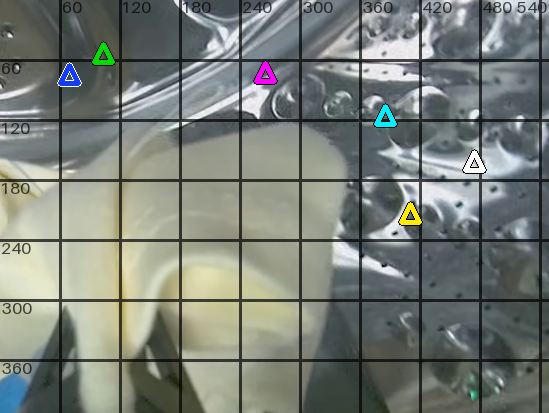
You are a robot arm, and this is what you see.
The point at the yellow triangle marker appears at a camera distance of 9 inches.
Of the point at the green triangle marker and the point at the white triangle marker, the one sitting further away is the point at the green triangle marker.
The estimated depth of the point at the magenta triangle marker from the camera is 12 inches.
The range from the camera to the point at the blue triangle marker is 11 inches.
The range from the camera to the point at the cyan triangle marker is 10 inches.
